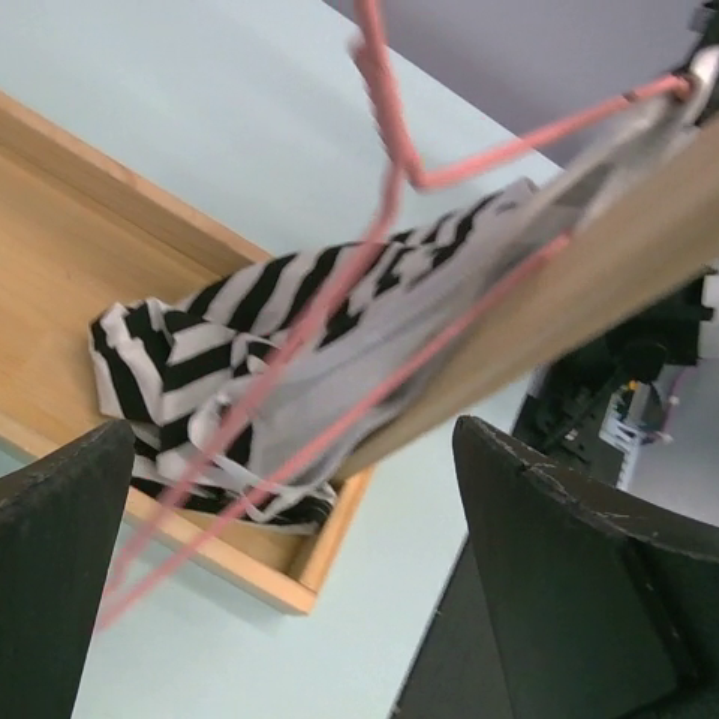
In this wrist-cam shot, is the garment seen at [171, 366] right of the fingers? no
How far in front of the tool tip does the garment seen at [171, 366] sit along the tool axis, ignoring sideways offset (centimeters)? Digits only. 18.3
